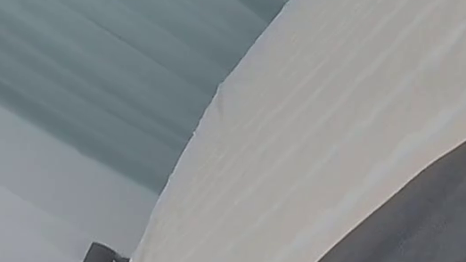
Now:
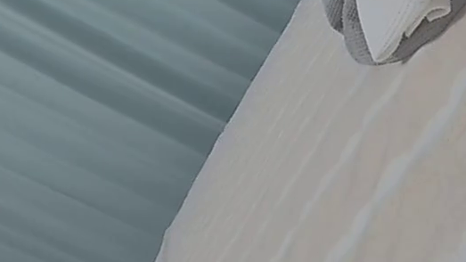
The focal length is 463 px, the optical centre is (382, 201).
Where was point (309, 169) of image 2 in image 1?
[406, 10]
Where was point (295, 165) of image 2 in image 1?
[391, 9]
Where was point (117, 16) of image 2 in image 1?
out of view
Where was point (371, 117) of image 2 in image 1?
out of view
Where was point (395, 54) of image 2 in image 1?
out of view
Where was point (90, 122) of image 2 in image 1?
out of view
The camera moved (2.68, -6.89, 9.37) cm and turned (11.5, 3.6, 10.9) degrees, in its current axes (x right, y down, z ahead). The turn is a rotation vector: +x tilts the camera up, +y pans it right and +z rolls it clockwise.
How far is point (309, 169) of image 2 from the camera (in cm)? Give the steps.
Same point in image 1: (406, 10)
Lens distortion: too large to triangulate
Estimated depth ≈ 36.4 cm
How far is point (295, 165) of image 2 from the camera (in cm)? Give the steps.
Same point in image 1: (391, 9)
Lens distortion: too large to triangulate
Estimated depth ≈ 40.6 cm
